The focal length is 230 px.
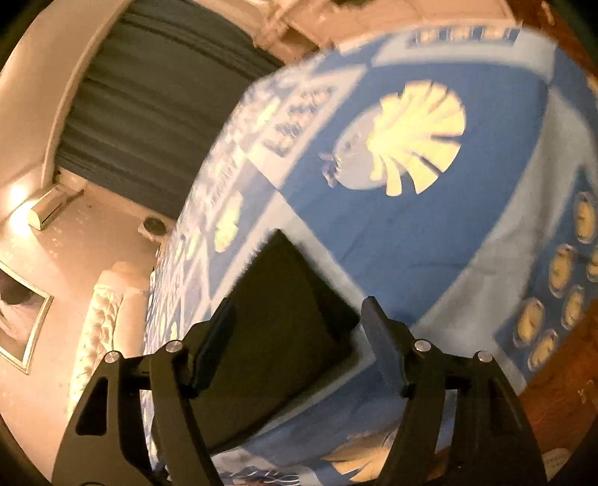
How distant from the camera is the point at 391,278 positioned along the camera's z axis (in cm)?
13.1

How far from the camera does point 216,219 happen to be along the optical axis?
492mm

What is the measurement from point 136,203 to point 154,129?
3.631 ft

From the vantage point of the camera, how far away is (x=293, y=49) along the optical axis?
1799 millimetres

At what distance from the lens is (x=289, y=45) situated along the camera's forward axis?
1.758 metres

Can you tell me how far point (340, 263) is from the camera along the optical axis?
17.1 cm

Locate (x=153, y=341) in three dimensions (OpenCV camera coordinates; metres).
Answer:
(-0.740, 0.502, 0.910)

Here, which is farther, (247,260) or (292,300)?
(247,260)

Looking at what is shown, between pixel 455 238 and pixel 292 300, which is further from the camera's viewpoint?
pixel 292 300

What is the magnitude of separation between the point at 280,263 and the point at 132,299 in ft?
6.579

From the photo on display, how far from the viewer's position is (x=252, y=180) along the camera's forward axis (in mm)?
393

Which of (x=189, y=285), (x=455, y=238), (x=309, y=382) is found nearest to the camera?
(x=455, y=238)

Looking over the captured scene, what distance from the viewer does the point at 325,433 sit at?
0.383 ft

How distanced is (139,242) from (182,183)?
39.25 inches

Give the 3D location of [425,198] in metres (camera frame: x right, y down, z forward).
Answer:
(0.079, -0.028, 0.129)

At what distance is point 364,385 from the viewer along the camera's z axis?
11.5 cm

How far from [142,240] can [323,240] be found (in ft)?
10.260

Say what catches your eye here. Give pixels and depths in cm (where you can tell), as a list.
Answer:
- wall air conditioner (49,208)
- bed (467,232): 9.9 cm
- tufted pale headboard (101,318)
- bedspread (430,262): 11.2 cm
